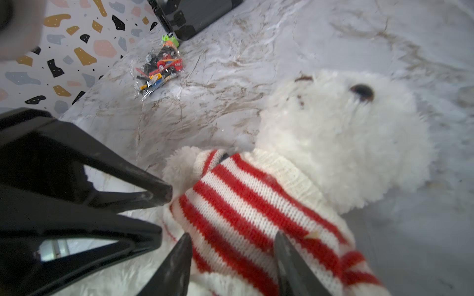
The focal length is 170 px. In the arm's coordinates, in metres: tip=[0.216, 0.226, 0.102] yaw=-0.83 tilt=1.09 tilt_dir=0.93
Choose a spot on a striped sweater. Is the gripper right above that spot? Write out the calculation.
Striped sweater: at (252, 196)
Going straight down, the gripper lands at: (234, 242)
Error right in the image ≈ 0.012 m
Error up in the image ≈ 0.024 m
Image right, in the arm's axes = (cos(yaw), sin(yaw)) = (cos(-0.83), sin(-0.83)) = (0.675, -0.738)
Image up, in the arm's axes = (-sin(yaw), cos(yaw)) = (0.738, 0.675)
Move = error right × image right + error up × image up = 0.012 × (0.675, -0.738) + 0.024 × (0.738, 0.675) = (0.026, 0.007) m
Target = tip + move = (0.216, 0.226) + (0.026, 0.007) = (0.242, 0.233) m
Distance to move = √(0.026² + 0.007²) = 0.027 m
Lined up (within 0.02 m)? 0.027 ≥ 0.02, so no
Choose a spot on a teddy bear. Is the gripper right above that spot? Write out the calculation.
Teddy bear: at (344, 145)
Going straight down, the gripper lands at: (234, 242)
Error right in the image ≈ 0.072 m
Error up in the image ≈ 0.046 m
Image right, in the arm's axes = (cos(yaw), sin(yaw)) = (cos(-0.83), sin(-0.83)) = (0.675, -0.738)
Image up, in the arm's axes = (-sin(yaw), cos(yaw)) = (0.738, 0.675)
Move = error right × image right + error up × image up = 0.072 × (0.675, -0.738) + 0.046 × (0.738, 0.675) = (0.083, -0.022) m
Target = tip + move = (0.216, 0.226) + (0.083, -0.022) = (0.299, 0.204) m
Distance to move = √(0.083² + (-0.022)²) = 0.086 m
Lined up (within 0.02 m)? 0.086 ≥ 0.02, so no
